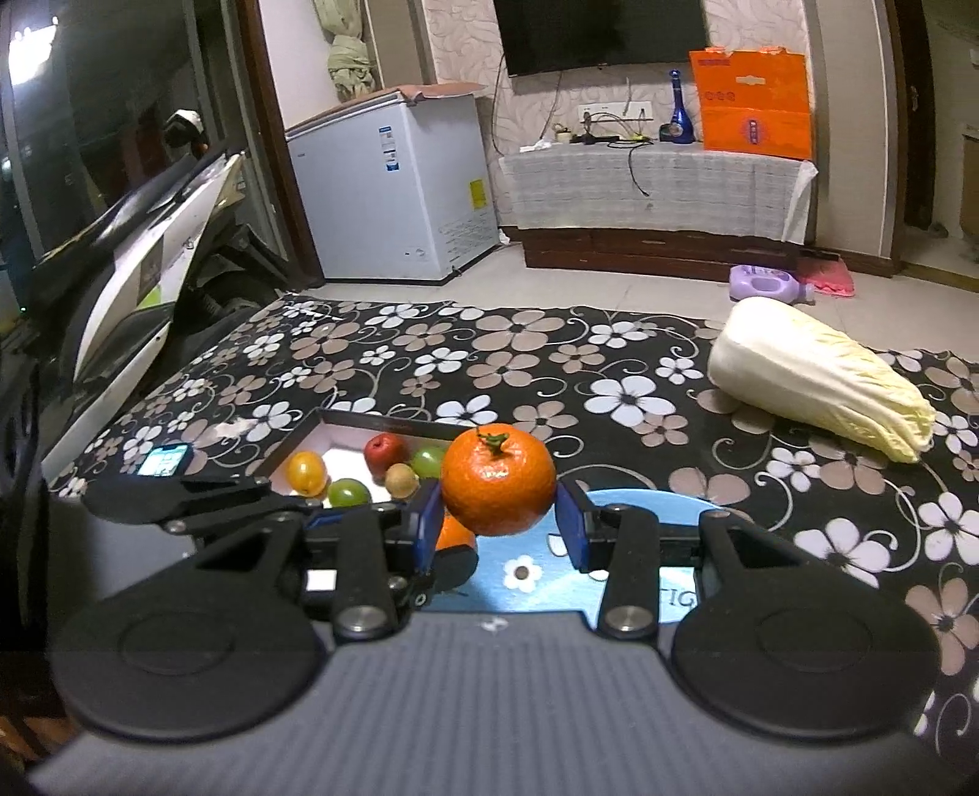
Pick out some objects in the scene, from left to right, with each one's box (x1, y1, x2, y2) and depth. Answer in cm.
smartphone: [137, 443, 193, 476], 39.6 cm
fruit tray: [255, 410, 464, 503], 38.0 cm
white chest freezer: [287, 92, 498, 280], 180.1 cm
green fruit: [327, 478, 371, 508], 30.3 cm
red apple: [363, 432, 409, 481], 33.0 cm
brown round fruit: [384, 464, 419, 499], 31.4 cm
green fruit: [409, 446, 445, 478], 32.5 cm
blue plate: [430, 489, 716, 627], 24.6 cm
blue glass bottle: [660, 70, 695, 144], 153.2 cm
orange paper bag: [690, 47, 812, 160], 114.7 cm
purple plastic bottle: [729, 265, 814, 304], 138.9 cm

